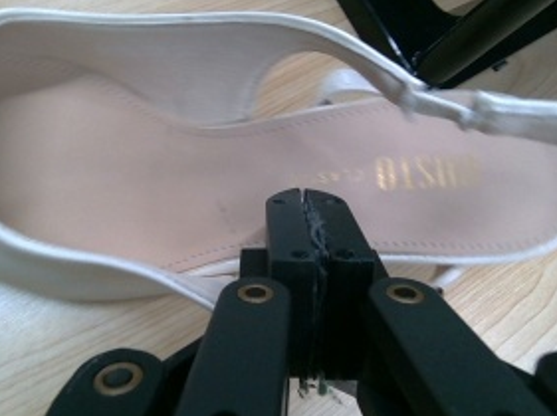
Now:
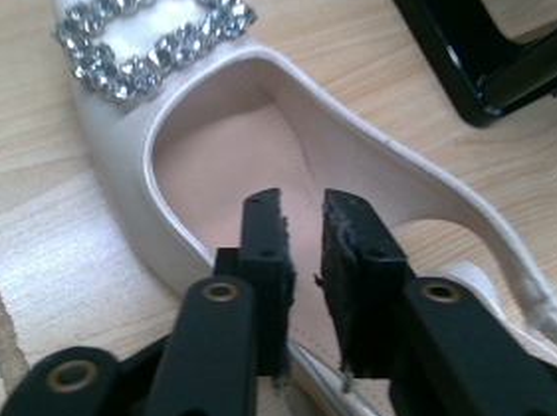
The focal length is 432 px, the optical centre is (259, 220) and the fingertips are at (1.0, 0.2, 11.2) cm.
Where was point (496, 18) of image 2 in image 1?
out of view
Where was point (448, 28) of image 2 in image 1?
[378, 2]
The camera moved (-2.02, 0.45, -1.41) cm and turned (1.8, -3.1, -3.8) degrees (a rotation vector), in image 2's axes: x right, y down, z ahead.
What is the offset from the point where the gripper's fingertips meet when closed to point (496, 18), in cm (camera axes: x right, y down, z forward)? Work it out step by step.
Same point in image 1: out of view, so can't triangulate
Depth by eye ≈ 23.1 cm
Right of the camera ≈ 12.8 cm
Down from the camera ≈ -10.9 cm
Offset = (right, down, depth) - fingertips = (12.8, -10.9, 23.1) - (1.0, 0.2, 11.2) = (11.8, -11.1, 11.9) cm
Between the fingers? no
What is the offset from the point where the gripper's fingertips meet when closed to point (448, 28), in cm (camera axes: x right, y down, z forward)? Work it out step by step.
Same point in image 1: (378, 2)
Lens distortion: small
Without the rotation = (378, 2) rotated by (-1.8, 3.1, 3.8) degrees = (415, 24)
Shift in x = 415 - 448 = -33 px
Pixels from centre = 415 - 259 = 156 px
Depth = (focal length × move right - pixels from centre × move ahead) / shift = (432 × (-2.02) - 156 × (-1.41)) / (-33) = (-872.64 - (-219.96)) / (-33) = -652.68 / (-33) = 19.8 cm
Right of the camera = (x - centre x) × depth / focal length = (448 - 259) × 19.8 / 432 = 8.7 cm
Down from the camera = (y - centre y) × depth / focal length = (28 - 220) × 19.8 / 432 = -8.8 cm
Offset = (right, down, depth) - fingertips = (8.7, -8.8, 19.8) - (1.0, 0.2, 11.2) = (7.7, -9.0, 8.6) cm
Between the fingers? no
